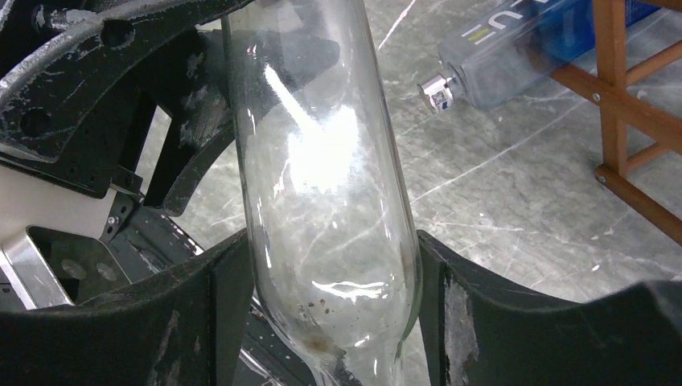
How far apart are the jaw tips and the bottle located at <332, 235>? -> about 0.030m
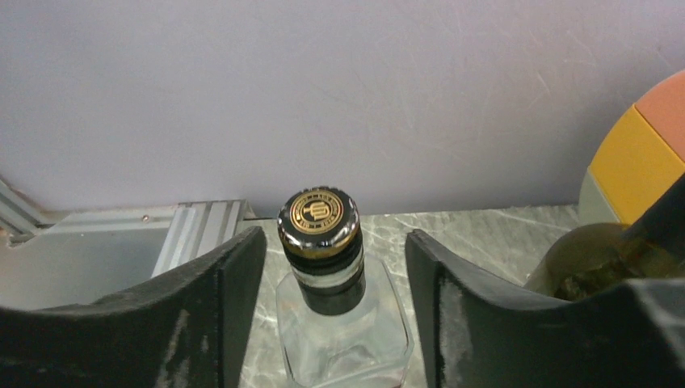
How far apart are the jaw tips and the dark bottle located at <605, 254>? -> about 0.140m
